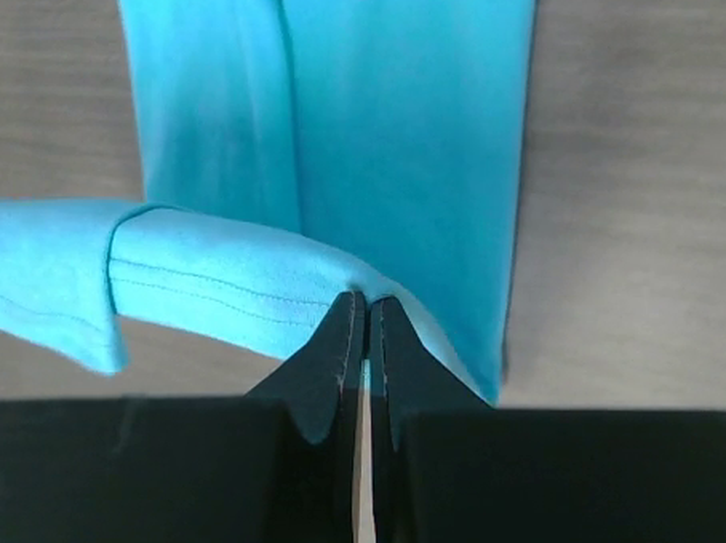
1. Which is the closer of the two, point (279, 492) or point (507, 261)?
Point (279, 492), it seems.
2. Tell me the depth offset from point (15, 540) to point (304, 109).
Point (304, 109) is 0.235 m farther back.
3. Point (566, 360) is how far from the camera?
Maybe 0.259 m.
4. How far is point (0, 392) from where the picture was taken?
Maybe 0.488 m.
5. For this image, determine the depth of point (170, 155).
I'd estimate 0.312 m.
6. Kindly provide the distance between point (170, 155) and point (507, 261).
That's roughly 0.175 m.
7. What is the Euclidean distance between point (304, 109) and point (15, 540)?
0.250 m
